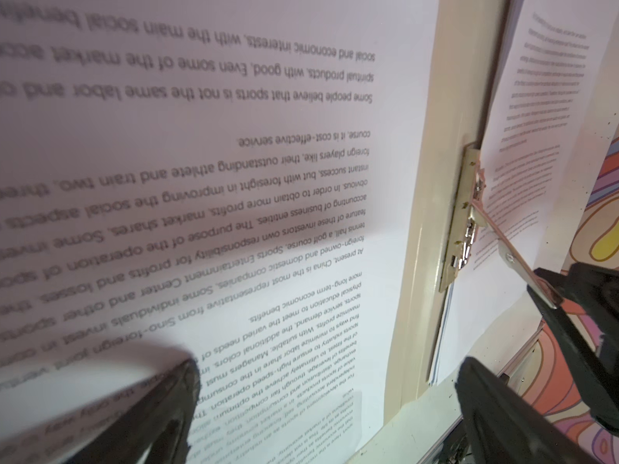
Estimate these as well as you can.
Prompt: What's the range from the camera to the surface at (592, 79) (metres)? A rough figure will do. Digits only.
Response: 0.25

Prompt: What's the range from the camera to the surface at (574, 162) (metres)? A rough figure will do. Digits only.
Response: 0.31

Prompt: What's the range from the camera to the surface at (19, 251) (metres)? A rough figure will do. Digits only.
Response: 0.06

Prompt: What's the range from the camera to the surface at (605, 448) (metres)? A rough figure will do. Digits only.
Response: 0.50

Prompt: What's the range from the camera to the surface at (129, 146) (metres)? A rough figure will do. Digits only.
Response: 0.07

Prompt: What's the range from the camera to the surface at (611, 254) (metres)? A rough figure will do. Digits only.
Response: 0.46

